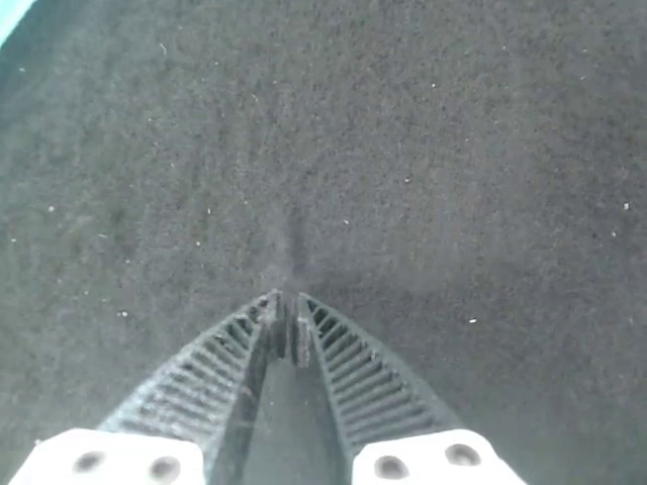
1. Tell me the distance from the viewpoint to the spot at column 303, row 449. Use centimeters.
13.6
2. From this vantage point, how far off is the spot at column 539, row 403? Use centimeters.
13.7
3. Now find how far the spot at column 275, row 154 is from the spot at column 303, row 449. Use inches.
3.6
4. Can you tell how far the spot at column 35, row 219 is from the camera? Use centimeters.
14.0
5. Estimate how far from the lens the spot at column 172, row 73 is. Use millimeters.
154
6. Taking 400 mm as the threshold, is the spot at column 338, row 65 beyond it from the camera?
No.
